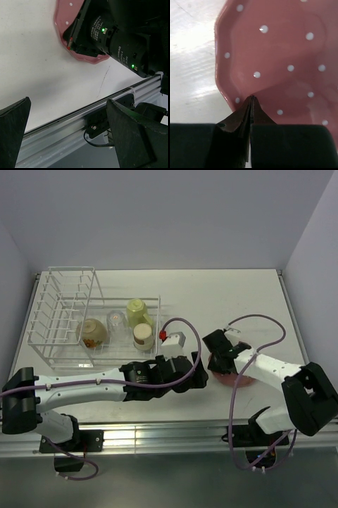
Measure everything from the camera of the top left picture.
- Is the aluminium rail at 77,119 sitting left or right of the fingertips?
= right
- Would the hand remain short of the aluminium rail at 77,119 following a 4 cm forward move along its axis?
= yep
